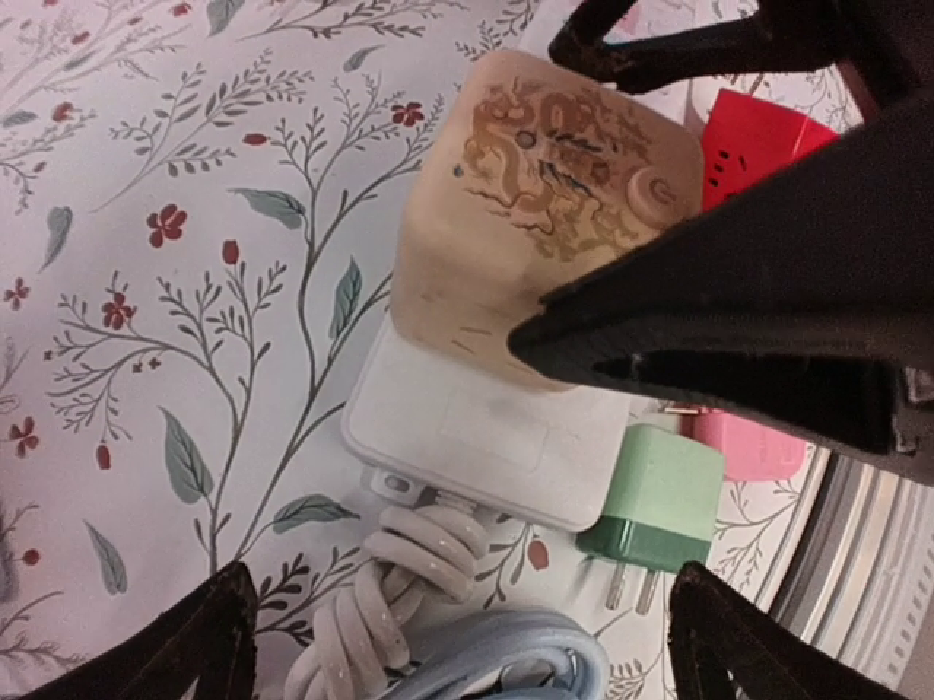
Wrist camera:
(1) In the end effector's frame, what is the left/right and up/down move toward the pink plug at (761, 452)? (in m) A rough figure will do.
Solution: 0.12 m to the right / 0.02 m down
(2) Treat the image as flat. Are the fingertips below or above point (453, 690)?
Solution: above
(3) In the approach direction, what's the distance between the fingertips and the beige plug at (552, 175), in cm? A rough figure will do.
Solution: about 3 cm
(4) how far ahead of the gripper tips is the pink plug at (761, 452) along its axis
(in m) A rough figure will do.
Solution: about 0.07 m
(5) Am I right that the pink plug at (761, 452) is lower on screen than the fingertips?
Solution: no
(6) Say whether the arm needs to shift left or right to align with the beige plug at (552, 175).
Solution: right
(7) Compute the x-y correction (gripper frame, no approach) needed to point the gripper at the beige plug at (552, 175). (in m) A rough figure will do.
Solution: 0.02 m to the right / 0.08 m up
